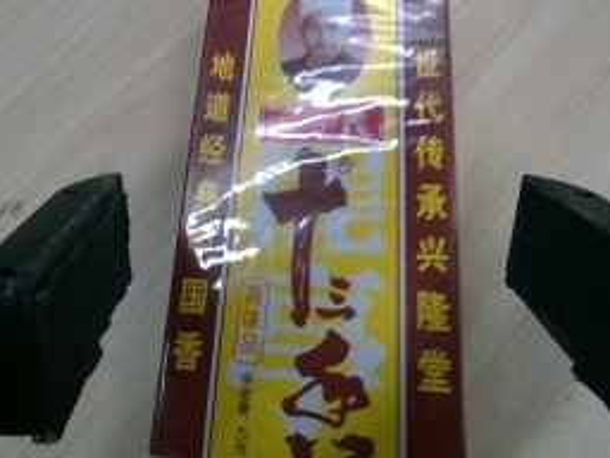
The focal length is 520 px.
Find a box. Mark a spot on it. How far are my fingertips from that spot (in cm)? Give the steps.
Where the fingertips would meet: pixel (318, 206), depth: about 11.4 cm
Box: pixel (310, 370), depth: about 9.8 cm
Forward = object depth - fingertip depth = 9.8 - 11.4 = -1.6 cm
Right of the fingertips: about -0.3 cm
Down from the fingertips: about 3.0 cm
Total distance = sqrt(forward^2 + right^2 + down^2) = sqrt((-1.6)^2 + (-0.3)^2 + 3.0^2) = 3.4 cm
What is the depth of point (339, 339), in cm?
9.9
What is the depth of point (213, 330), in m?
0.103
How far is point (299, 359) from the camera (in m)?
0.099
